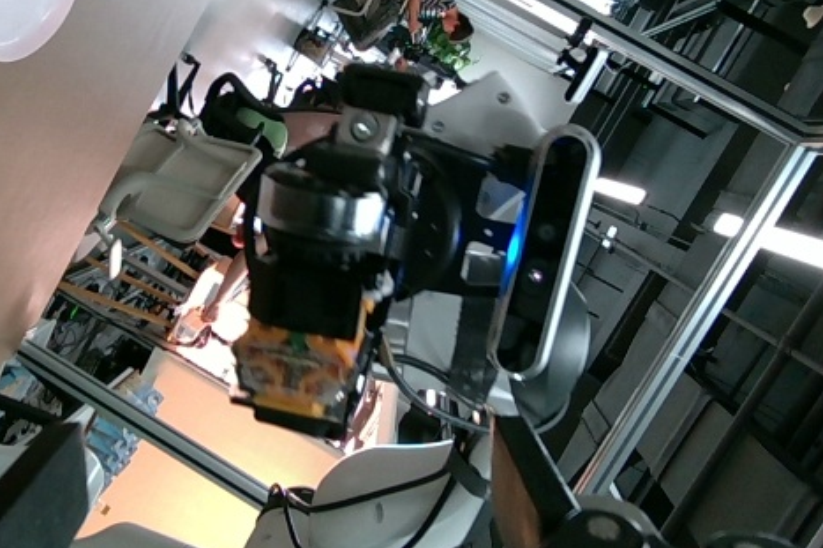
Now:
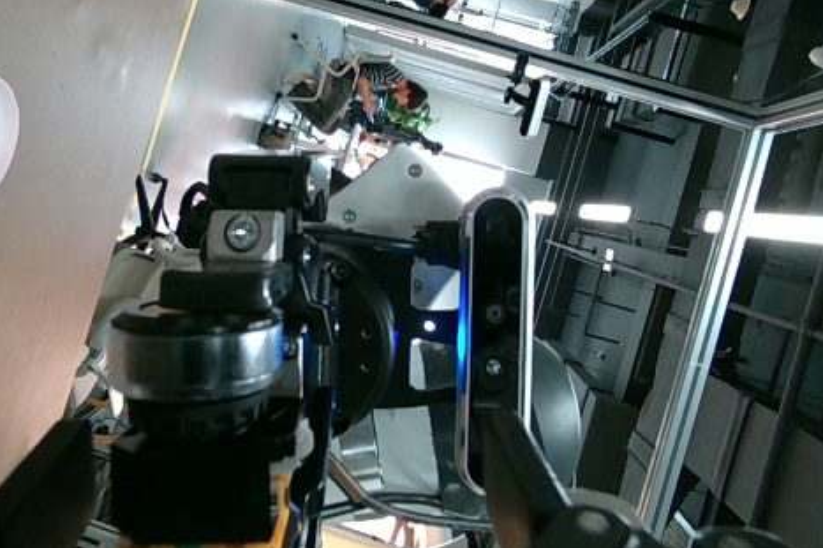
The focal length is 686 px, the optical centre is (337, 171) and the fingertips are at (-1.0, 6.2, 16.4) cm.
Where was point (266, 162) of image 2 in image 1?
[389, 76]
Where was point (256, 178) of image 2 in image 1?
[379, 87]
